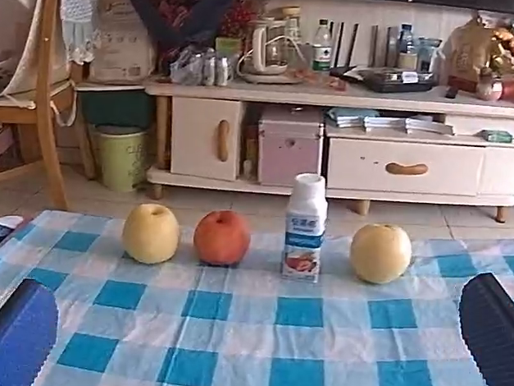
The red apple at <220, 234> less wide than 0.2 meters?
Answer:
yep
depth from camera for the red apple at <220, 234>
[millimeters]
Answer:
659 millimeters
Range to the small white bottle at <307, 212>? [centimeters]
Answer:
61.8 centimeters
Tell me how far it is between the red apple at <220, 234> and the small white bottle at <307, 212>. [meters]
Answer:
0.123 meters
